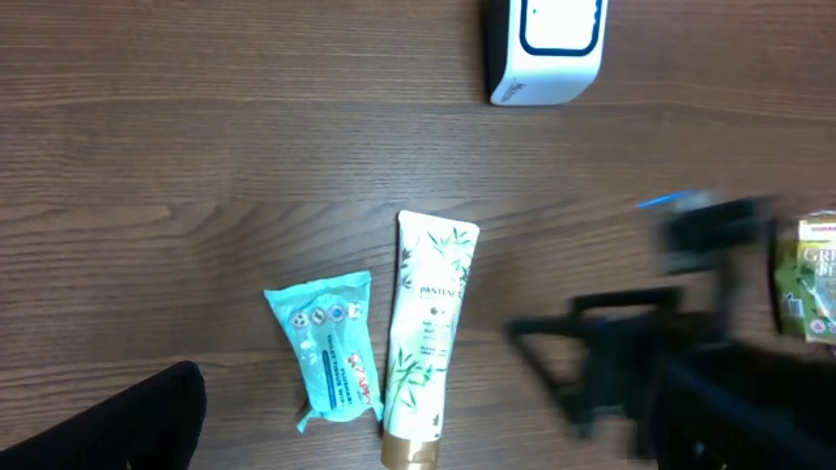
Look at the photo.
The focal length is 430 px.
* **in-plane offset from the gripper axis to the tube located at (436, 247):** right: 1.4cm and down: 10.0cm
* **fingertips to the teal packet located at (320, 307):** 26.7cm
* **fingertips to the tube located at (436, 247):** 27.7cm
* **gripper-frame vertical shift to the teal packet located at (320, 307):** down: 13.4cm
